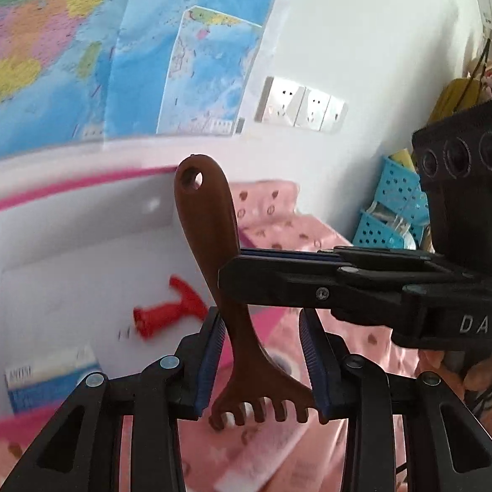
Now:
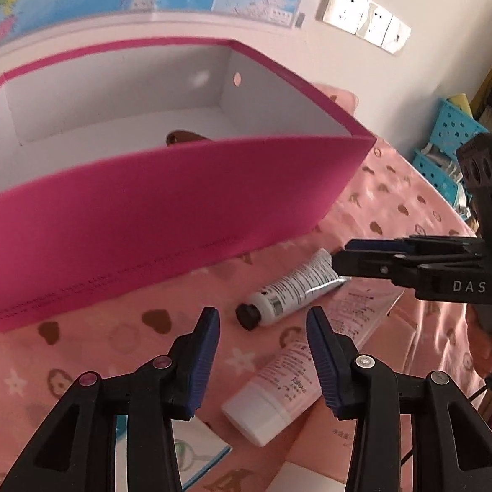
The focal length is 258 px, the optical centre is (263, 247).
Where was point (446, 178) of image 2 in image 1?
[393, 232]
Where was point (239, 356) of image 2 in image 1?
[215, 452]
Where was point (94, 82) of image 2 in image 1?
[60, 218]
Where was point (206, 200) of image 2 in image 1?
hidden
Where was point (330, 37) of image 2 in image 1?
[270, 135]
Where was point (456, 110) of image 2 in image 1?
[398, 167]
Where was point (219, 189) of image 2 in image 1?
hidden
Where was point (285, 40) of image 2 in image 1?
[227, 147]
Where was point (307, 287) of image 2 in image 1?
hidden
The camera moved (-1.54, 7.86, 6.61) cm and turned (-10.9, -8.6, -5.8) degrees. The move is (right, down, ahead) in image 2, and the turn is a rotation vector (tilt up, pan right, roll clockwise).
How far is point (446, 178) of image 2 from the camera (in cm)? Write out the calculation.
Same point in image 1: (393, 232)
Lens distortion: too large to triangulate
Depth by eye ≈ 66.8 cm
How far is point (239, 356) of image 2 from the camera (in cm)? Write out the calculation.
Same point in image 1: (215, 452)
Lens distortion: too large to triangulate
Depth by eye ≈ 15.1 cm
